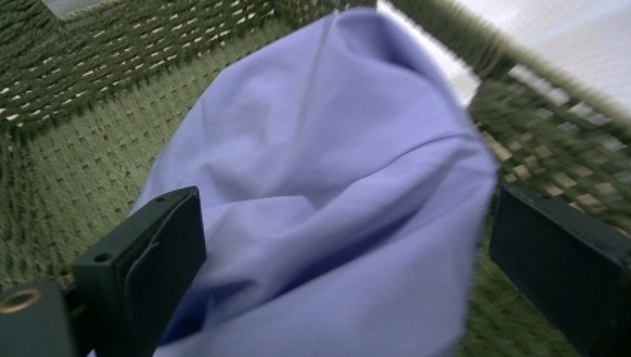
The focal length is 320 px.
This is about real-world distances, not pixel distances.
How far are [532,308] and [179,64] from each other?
0.329 m

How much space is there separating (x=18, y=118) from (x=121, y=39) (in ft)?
0.333

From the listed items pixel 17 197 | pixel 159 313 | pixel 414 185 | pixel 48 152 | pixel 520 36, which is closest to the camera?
pixel 159 313

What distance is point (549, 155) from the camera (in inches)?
5.75

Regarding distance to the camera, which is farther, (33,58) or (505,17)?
(505,17)

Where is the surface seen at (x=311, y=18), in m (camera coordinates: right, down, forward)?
(-0.003, -0.137, 0.275)

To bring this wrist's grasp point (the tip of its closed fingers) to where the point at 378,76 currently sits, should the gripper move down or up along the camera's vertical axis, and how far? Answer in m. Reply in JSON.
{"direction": "up", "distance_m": 0.045}

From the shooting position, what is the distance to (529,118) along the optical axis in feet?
0.477

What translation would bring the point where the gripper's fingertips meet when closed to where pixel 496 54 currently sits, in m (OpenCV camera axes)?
(0.069, -0.062, 0.027)

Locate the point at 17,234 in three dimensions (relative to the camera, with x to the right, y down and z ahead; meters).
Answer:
(-0.183, 0.034, 0.197)

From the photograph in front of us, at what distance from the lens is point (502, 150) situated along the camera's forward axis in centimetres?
17.0

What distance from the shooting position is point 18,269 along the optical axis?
179 millimetres

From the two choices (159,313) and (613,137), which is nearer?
(159,313)

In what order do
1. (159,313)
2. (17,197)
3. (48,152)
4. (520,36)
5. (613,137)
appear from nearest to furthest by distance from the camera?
1. (159,313)
2. (613,137)
3. (17,197)
4. (48,152)
5. (520,36)

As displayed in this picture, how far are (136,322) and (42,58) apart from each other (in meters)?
0.266

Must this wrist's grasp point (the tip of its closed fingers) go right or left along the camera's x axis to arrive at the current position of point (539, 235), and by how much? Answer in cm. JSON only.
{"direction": "right", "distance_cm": 4.3}

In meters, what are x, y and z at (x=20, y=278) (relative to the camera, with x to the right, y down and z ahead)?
(-0.162, 0.055, 0.176)

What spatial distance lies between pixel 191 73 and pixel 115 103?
6.8cm

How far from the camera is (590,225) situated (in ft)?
0.223

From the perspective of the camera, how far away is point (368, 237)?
0.094m

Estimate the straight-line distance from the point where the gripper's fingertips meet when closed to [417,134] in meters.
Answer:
0.036

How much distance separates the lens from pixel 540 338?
0.187m

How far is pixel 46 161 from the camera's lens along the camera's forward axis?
25.1 centimetres

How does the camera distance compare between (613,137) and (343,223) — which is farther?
(613,137)

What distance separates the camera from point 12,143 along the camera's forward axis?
247 mm

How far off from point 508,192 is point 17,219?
27.1cm

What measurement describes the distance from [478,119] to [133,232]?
0.548ft
